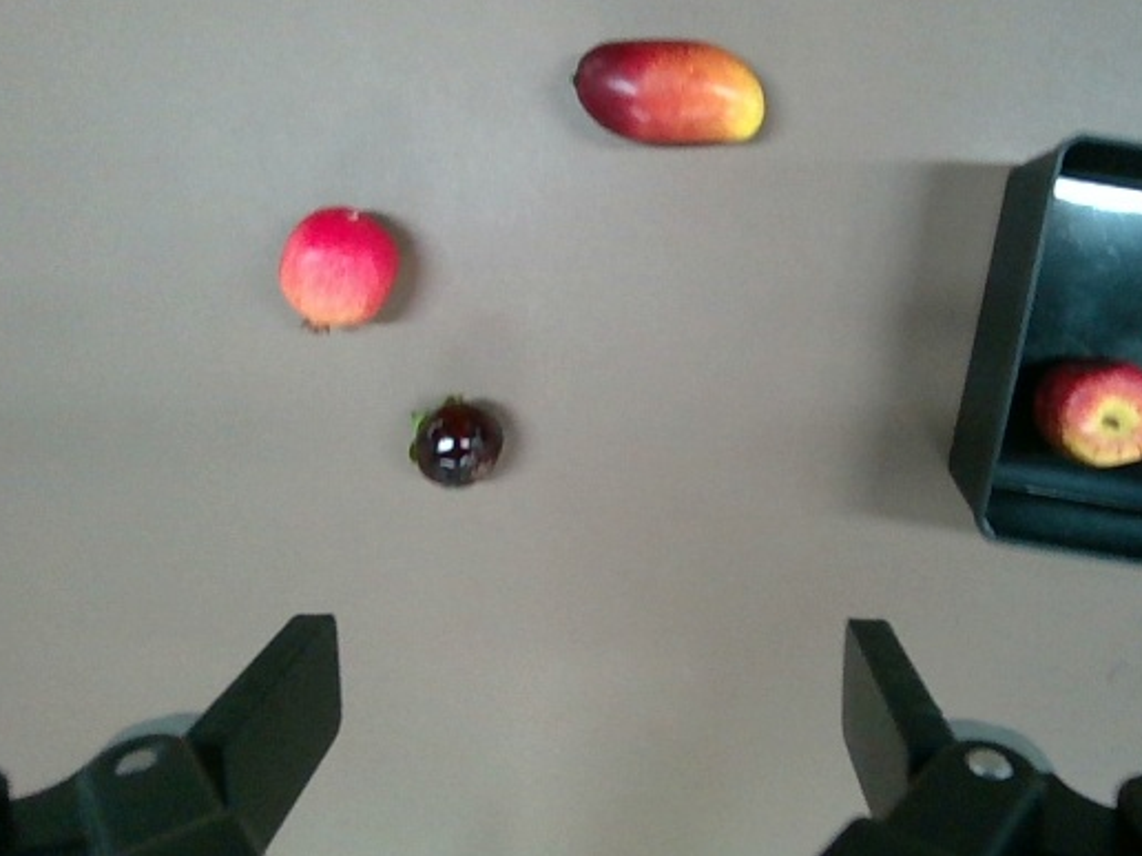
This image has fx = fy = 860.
Would you mind estimating how wide the dark purple fruit is? (in millimetres) Number only.
Answer: 59
So how far is the small round red apple located at (1096, 405) from the dark purple fruit located at (457, 441)? (in millimetres) Number only.
Answer: 409
distance camera the dark purple fruit
(in millimetres) Number only.
Answer: 579
